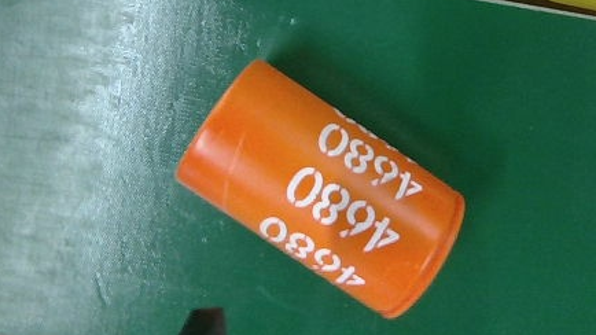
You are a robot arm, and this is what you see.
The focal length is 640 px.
From the current fingertip position, the orange cylinder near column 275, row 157 is reached by moving four centimetres to the left, three centimetres up and three centimetres forward.
